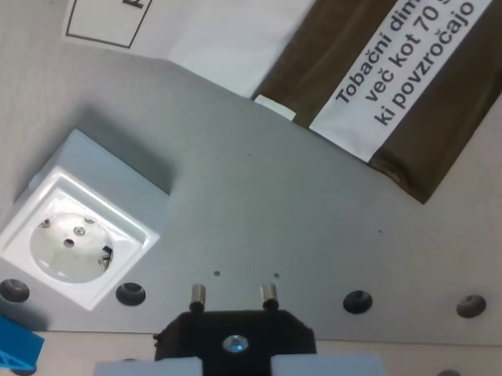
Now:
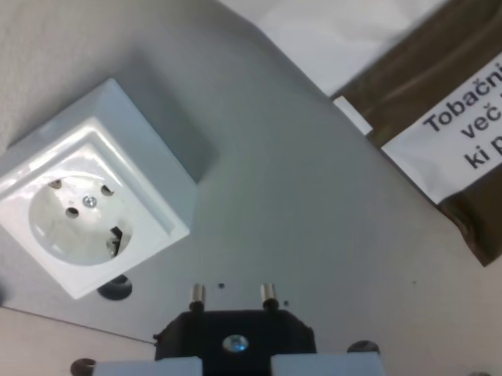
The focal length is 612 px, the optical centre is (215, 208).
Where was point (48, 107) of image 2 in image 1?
[34, 164]
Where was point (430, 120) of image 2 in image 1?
[340, 94]
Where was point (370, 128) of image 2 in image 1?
[294, 114]
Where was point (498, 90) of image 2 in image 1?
[386, 55]
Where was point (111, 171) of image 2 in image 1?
[83, 204]
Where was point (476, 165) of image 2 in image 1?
[386, 122]
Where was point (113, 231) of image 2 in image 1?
[105, 249]
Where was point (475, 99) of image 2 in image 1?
[370, 68]
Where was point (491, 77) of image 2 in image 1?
[378, 45]
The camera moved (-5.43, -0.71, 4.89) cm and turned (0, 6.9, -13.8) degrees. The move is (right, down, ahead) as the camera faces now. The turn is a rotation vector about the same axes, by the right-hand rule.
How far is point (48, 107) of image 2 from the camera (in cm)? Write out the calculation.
Same point in image 1: (34, 164)
Lens distortion: small
Without the rotation = (34, 164) rotated by (0, -6.9, 13.8) degrees = (-32, 109)
Disparity in x = -32 − 48 = -80 px
Pixels from centre = -32 − 215 = -247 px
Depth = (focal length × move right − pixels from centre × move ahead) / disparity = (612 × (-5.43) − (-247) × 4.89) / (-80) = (-3323.16 − (-1207.83)) / (-80) = -2115.33 / (-80) = 26.4 cm
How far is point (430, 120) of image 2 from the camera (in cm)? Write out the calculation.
Same point in image 1: (340, 94)
Lens distortion: small
Without the rotation = (340, 94) rotated by (0, -6.9, 13.8) degrees = (288, 120)
Disparity in x = 288 − 430 = -142 px
Pixels from centre = 288 − 215 = 73 px
Depth = (focal length × move right − pixels from centre × move ahead) / disparity = (612 × (-5.43) − 73 × 4.89) / (-142) = (-3323.16 − 356.97) / (-142) = -3680.13 / (-142) = 25.9 cm
